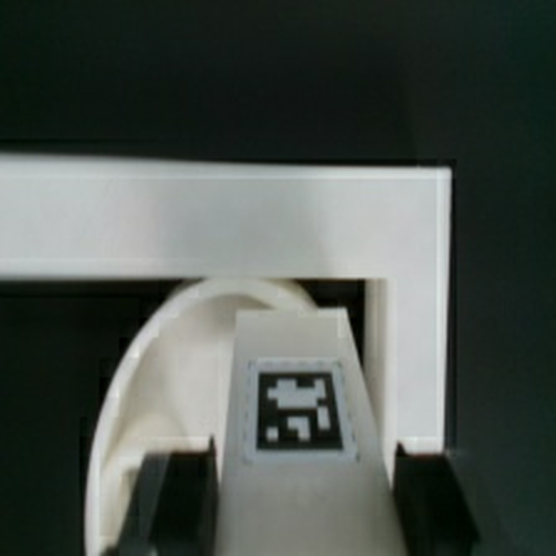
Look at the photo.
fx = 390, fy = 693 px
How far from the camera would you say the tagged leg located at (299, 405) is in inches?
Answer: 3.3
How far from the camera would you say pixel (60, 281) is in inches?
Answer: 6.2
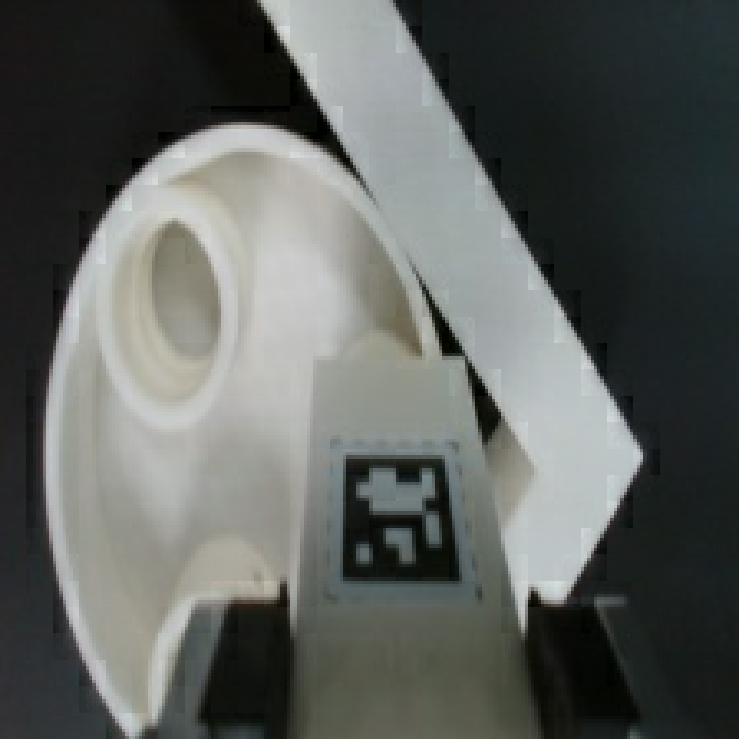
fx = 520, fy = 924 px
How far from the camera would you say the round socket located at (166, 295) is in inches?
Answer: 5.8
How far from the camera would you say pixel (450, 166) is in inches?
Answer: 4.9
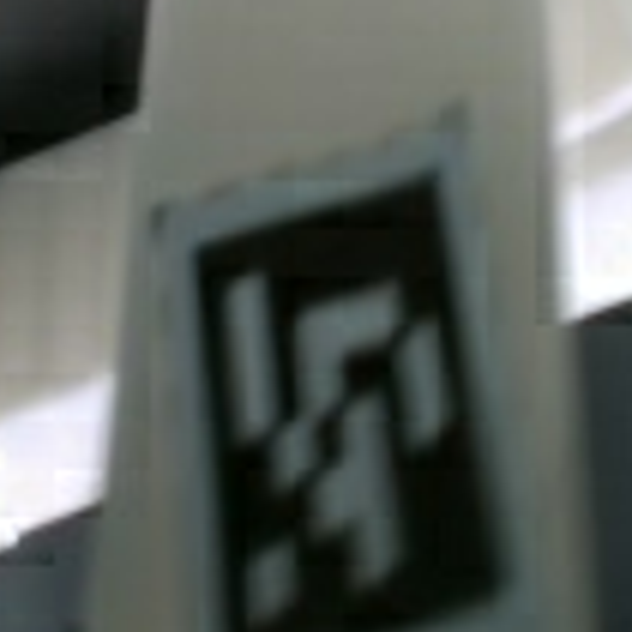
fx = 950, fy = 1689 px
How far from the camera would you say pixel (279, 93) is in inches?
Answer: 3.1
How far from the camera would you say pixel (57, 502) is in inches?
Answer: 6.5
